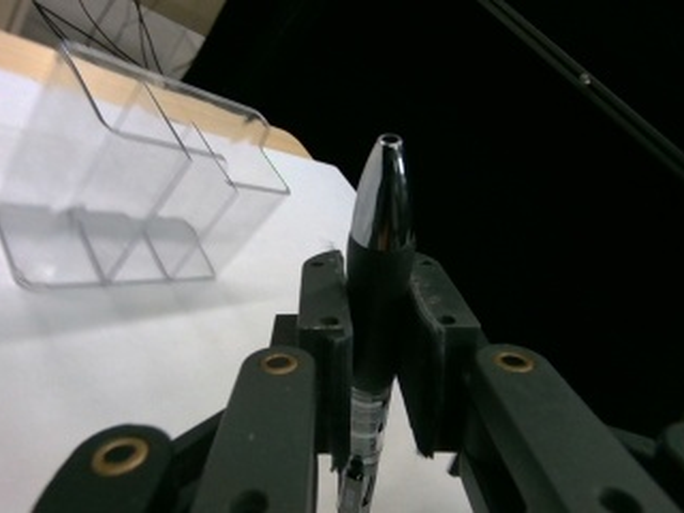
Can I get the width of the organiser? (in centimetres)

13.0

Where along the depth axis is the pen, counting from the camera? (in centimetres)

8.5

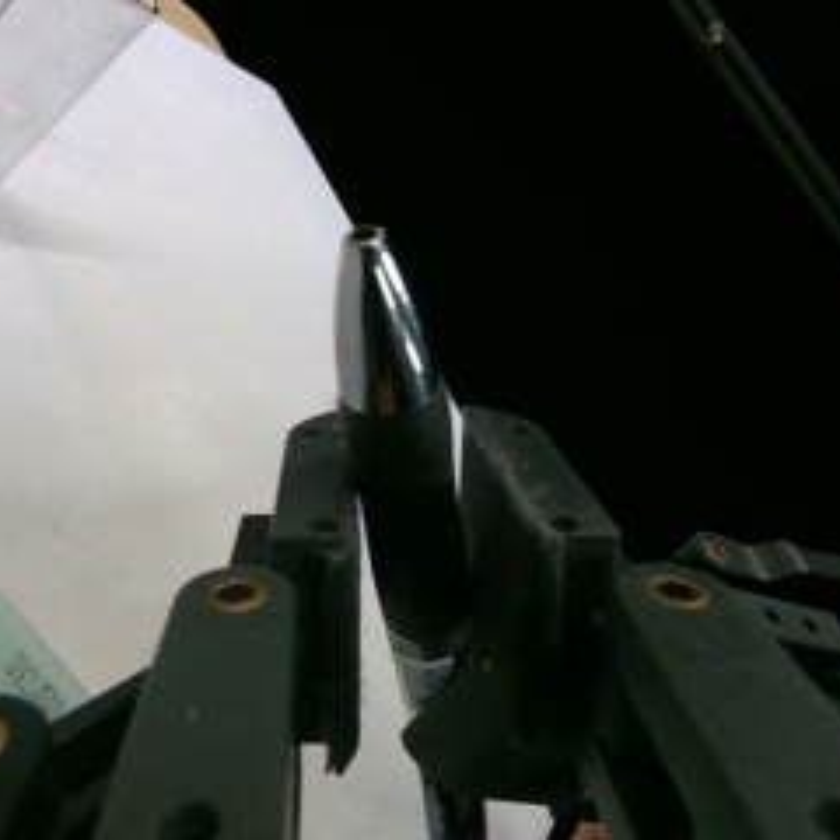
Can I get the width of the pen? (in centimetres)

1.2

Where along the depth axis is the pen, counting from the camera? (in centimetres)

8.3

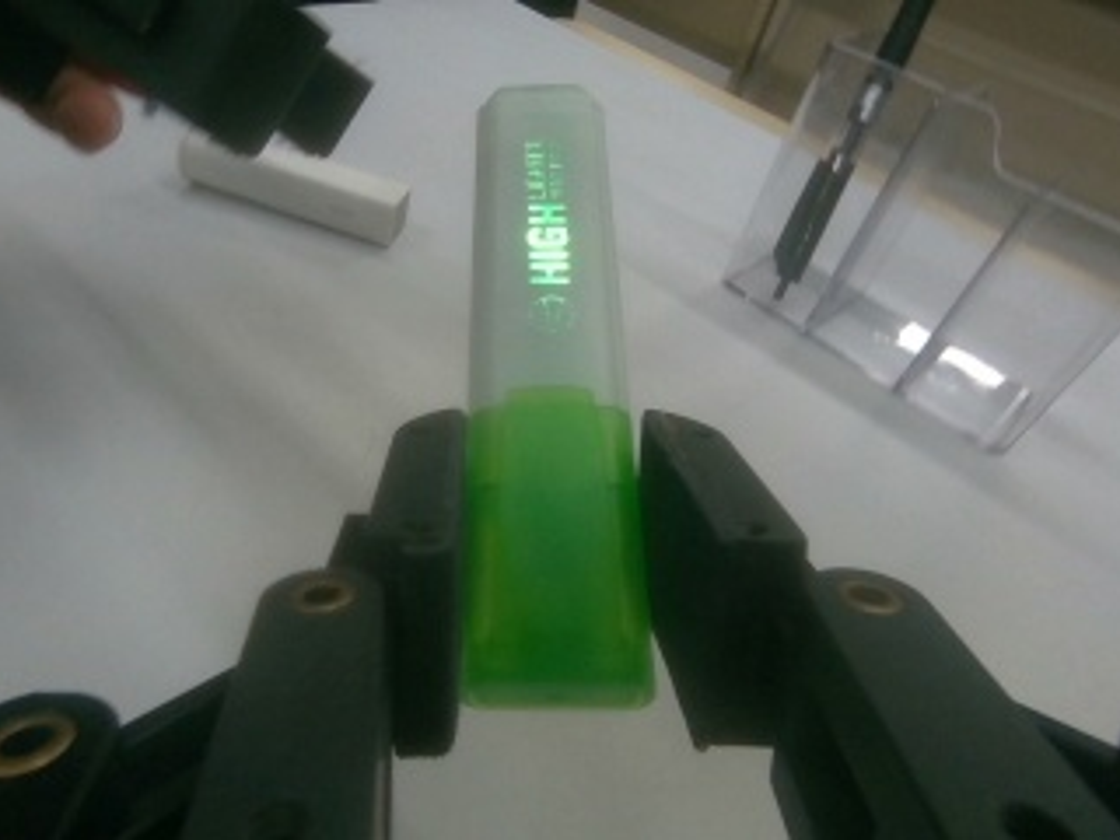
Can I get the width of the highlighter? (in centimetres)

1.9

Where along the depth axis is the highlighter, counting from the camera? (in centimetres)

7.9

